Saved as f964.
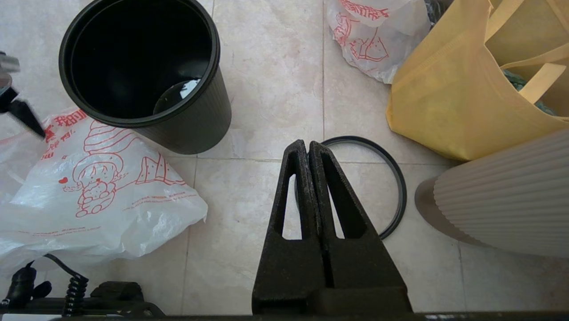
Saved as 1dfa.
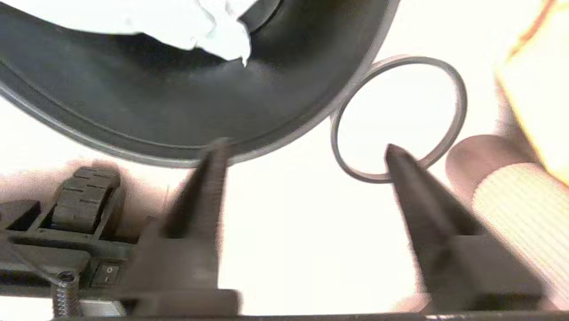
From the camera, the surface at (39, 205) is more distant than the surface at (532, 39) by 0.08 m.
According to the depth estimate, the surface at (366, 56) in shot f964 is 0.67 m from the camera.
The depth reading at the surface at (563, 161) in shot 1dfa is 0.41 m.
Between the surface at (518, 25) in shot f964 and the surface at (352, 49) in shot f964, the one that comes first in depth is the surface at (518, 25) in shot f964.
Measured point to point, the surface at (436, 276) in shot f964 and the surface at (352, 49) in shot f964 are 0.55 m apart.
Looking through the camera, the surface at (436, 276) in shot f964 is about 0.63 m away.
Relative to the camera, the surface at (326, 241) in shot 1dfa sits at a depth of 0.69 m.
